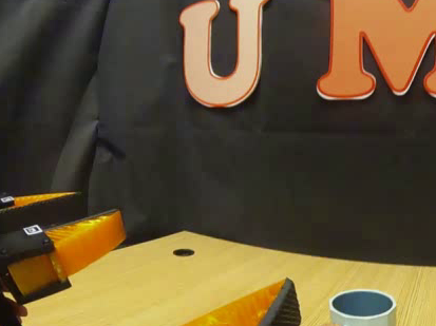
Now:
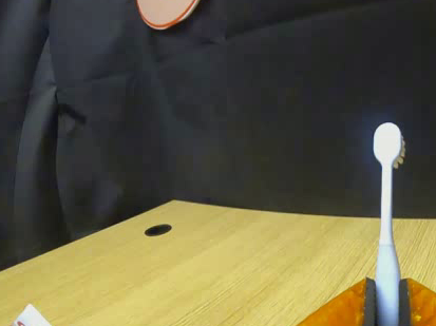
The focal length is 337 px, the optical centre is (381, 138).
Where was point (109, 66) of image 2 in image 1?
[152, 120]
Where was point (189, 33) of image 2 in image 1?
[231, 117]
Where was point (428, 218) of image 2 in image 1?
[381, 263]
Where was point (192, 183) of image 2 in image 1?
[208, 221]
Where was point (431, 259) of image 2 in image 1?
[378, 288]
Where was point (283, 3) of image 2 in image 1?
[309, 119]
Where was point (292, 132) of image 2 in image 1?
[299, 200]
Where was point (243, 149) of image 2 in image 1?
[259, 205]
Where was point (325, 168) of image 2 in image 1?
[317, 225]
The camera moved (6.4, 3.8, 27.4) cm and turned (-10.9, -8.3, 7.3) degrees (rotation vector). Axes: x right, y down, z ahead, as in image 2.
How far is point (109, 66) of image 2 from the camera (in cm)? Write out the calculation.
In image 1: (152, 120)
Lens distortion: too large to triangulate
Depth ≈ 50.0 cm
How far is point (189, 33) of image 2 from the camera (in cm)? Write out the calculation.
In image 1: (231, 117)
Lens distortion: too large to triangulate
Depth ≈ 45.3 cm
